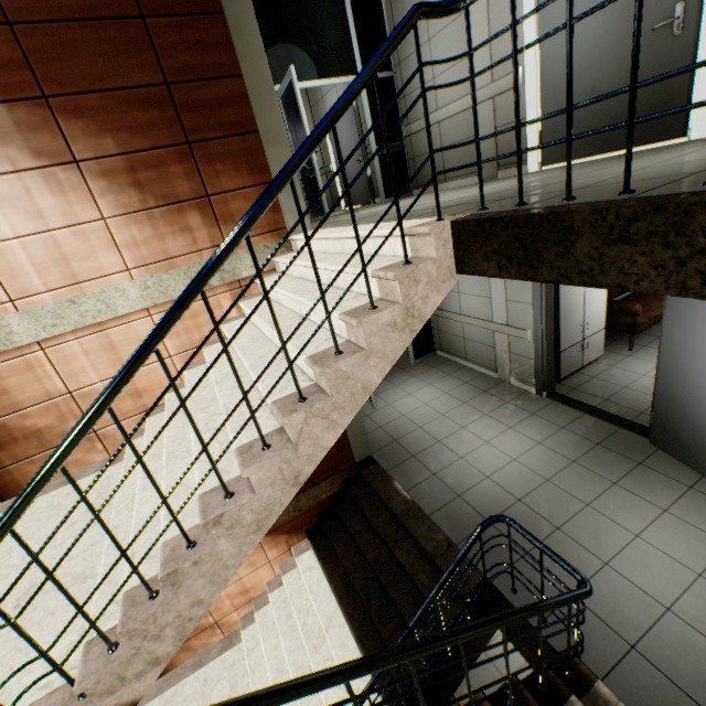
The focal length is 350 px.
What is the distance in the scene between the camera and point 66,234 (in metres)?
3.32

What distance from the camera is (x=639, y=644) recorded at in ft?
9.34

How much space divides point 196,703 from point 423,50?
992 cm

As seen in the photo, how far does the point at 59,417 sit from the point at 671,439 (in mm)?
6930

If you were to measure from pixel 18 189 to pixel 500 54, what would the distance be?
555 cm

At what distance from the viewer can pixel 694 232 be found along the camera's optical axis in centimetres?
107

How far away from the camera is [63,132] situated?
3131 millimetres

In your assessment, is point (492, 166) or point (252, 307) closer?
point (252, 307)

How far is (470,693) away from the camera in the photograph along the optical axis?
2.01 meters

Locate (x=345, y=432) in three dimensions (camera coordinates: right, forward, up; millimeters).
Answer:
(-109, 5363, -1215)

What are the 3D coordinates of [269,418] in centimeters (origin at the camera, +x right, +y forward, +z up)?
(-52, 220, -41)

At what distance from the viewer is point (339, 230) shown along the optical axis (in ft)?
10.7

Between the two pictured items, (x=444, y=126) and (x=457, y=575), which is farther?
(x=444, y=126)

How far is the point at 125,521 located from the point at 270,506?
1577 millimetres

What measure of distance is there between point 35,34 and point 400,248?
3572mm

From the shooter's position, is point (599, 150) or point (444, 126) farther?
point (444, 126)

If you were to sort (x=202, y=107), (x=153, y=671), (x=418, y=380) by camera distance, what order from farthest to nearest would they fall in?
(x=418, y=380) → (x=202, y=107) → (x=153, y=671)

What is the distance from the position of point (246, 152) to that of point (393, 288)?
2897mm

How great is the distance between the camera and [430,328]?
8.09 metres

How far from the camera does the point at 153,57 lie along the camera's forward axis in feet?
10.7

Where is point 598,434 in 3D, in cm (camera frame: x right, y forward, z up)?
(344, 495, -114)

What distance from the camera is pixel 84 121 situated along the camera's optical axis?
3172 millimetres

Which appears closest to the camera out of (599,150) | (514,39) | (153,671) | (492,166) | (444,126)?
(514,39)
